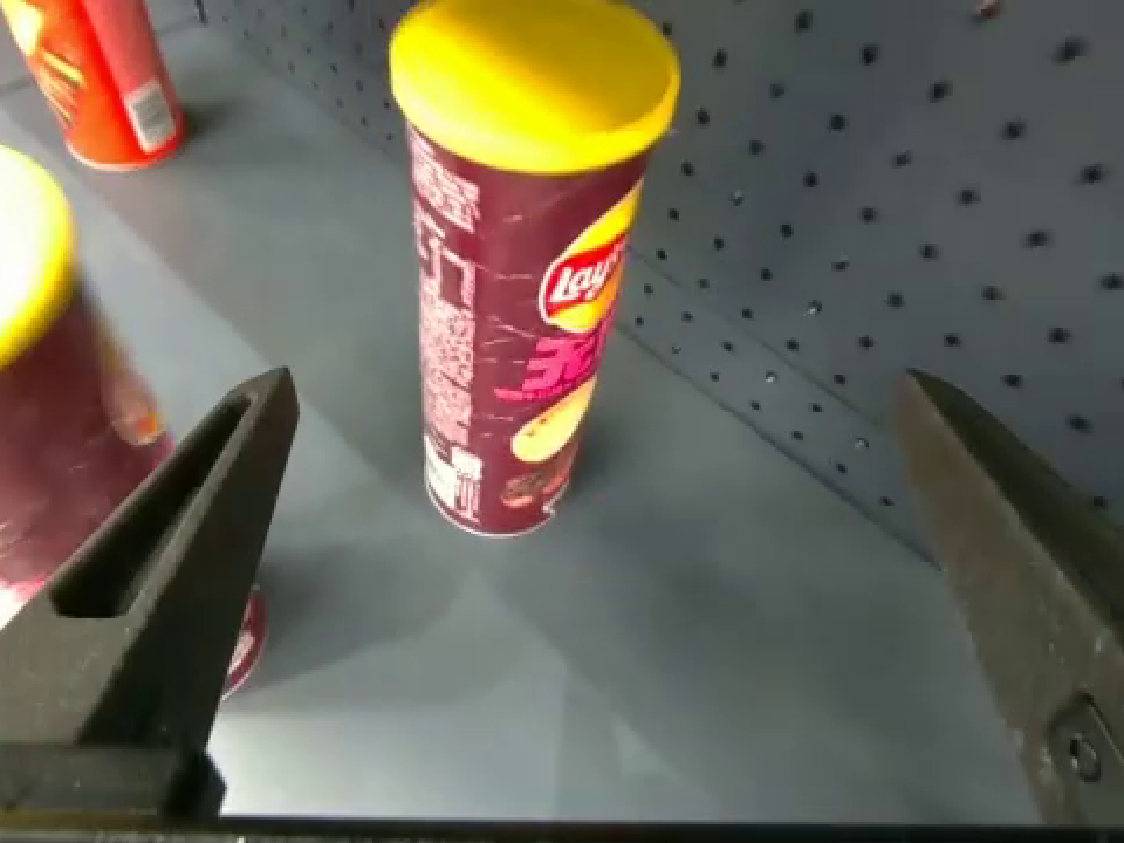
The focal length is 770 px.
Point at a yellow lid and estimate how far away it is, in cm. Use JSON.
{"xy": [535, 80], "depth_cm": 17.7}
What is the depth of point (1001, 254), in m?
0.259
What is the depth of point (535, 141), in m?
0.167
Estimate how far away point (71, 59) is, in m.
0.387
